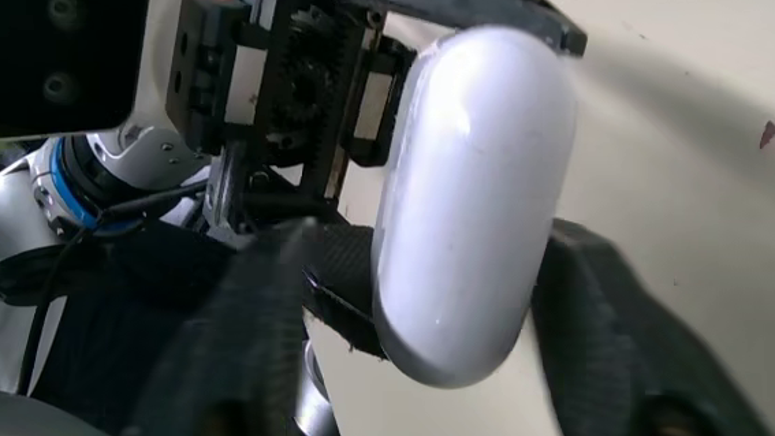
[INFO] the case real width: 24 mm
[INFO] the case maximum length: 50 mm
